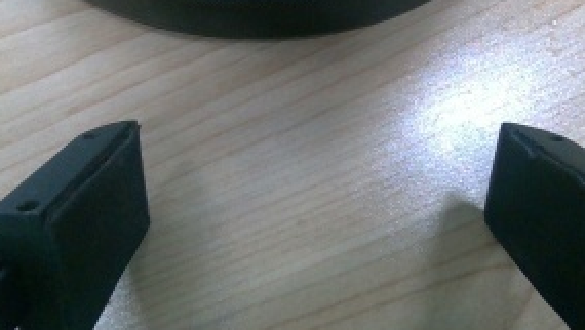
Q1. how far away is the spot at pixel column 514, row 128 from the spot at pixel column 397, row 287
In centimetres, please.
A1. Best guess: 4.0cm.

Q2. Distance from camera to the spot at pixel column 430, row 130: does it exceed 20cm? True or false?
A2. False.

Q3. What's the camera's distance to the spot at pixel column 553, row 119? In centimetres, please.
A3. 11.3cm.

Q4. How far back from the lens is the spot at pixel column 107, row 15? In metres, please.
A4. Roughly 0.123m from the viewpoint.

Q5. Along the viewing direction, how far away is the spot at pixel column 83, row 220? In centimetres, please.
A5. Roughly 6.9cm.

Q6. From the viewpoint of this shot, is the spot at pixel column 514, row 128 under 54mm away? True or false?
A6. False.

